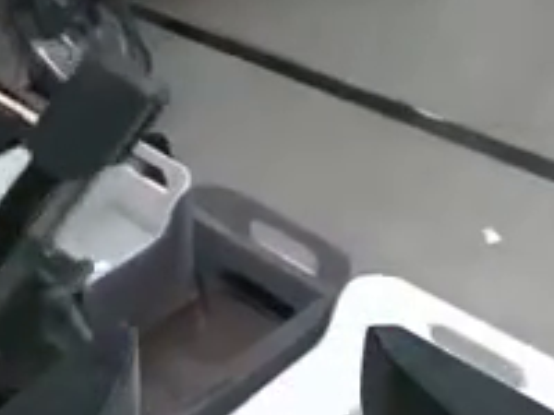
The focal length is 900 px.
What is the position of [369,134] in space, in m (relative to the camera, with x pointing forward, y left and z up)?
(2.312, -0.226, 0.186)

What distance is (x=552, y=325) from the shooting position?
172.7cm

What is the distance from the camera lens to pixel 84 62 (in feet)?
0.686

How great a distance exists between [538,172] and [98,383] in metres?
2.128

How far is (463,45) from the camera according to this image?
8.679 feet

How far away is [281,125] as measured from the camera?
93.40 inches

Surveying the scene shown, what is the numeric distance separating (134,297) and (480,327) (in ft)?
0.725

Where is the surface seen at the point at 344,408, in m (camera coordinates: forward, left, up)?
(0.511, -0.036, -0.113)

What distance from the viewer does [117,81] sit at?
0.208 meters

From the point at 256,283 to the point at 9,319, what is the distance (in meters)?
0.365

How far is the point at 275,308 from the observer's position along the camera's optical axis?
1.904 feet

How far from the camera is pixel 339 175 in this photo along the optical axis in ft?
7.139

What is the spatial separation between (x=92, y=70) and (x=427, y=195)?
1.915 metres

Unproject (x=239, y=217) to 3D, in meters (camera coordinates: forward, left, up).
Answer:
(0.566, 0.025, -0.006)

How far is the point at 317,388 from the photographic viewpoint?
49.2cm

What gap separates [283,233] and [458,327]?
125mm

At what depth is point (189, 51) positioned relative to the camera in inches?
109.19
